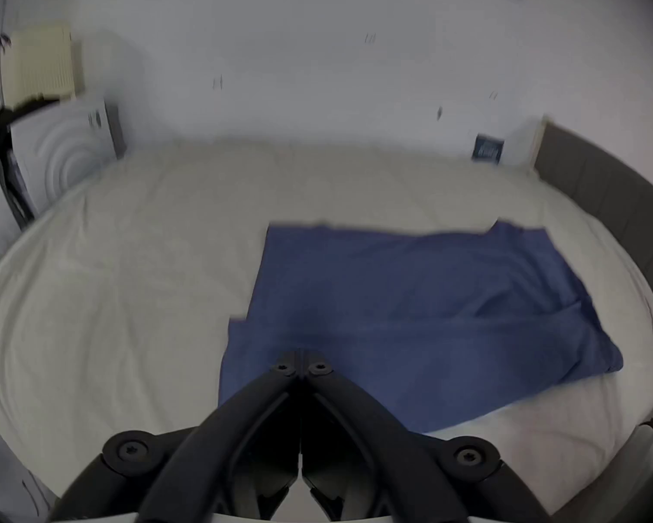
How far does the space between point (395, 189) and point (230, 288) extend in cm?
46.1

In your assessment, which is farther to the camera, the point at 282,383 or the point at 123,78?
the point at 123,78

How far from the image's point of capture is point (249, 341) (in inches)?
10.42

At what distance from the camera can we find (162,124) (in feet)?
2.944

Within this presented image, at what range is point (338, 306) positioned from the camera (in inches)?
12.27

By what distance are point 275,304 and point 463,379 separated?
0.251 metres

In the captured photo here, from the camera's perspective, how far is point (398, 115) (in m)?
0.911

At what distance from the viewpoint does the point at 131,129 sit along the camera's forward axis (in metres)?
0.889

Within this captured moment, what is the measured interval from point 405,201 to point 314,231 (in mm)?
255

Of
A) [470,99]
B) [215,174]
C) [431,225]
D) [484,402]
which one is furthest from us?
[470,99]

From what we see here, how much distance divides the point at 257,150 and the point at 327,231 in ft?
1.699

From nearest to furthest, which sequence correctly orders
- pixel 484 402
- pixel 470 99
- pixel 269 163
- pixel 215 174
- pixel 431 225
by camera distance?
pixel 484 402
pixel 431 225
pixel 215 174
pixel 269 163
pixel 470 99

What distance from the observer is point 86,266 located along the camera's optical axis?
11.76 inches

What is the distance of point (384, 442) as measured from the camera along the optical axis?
53 mm

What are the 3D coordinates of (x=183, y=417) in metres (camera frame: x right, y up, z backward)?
(-0.137, -0.161, -0.189)

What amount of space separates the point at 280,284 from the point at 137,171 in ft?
2.238

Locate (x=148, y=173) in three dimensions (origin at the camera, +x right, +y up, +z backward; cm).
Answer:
(-54.1, 26.3, -58.7)

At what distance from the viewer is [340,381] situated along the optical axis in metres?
0.083

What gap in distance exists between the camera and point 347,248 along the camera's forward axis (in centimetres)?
39.2

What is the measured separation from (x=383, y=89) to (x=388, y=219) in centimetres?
73.3

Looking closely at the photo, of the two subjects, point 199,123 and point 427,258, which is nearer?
point 427,258

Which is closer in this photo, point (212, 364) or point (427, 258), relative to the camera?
point (212, 364)

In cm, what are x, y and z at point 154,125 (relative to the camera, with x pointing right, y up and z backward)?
(-84.9, 67.0, -89.4)
